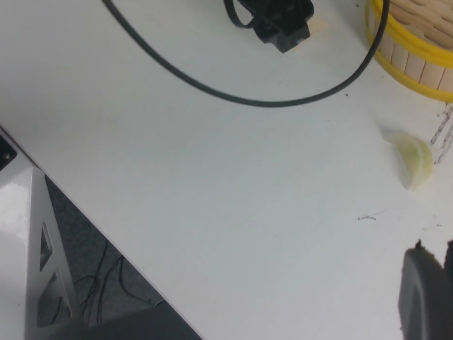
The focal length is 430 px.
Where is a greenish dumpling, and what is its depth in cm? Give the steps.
Pixel: (414, 157)
Endpoints: (403, 133), (425, 181)
Apparent size = √((425 − 403)² + (181 − 133)²) = 53 px
Actual size ≈ 5.1 cm
Distance = focal length × actual size / apparent size = 430 × 5.1 / 53 = 41.4 cm
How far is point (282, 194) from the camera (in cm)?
43.7
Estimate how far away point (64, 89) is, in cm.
54.0
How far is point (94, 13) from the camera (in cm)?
58.7
